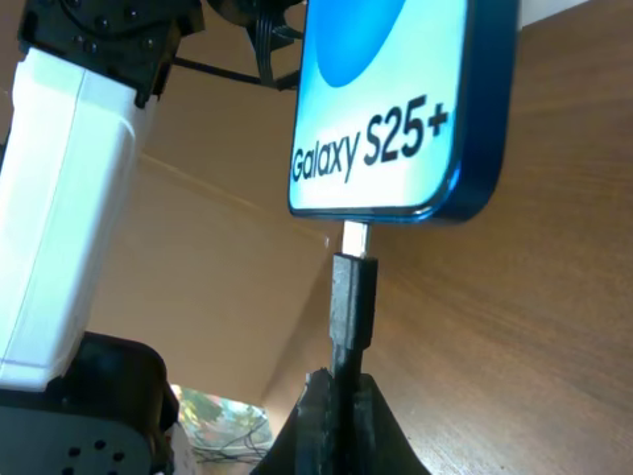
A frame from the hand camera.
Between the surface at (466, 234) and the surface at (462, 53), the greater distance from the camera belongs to the surface at (466, 234).
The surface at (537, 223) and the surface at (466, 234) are 10.9 cm apart.
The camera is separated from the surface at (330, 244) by 93.9 cm.
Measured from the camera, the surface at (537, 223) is 44.3 cm away.
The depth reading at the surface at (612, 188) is 37.6 cm.
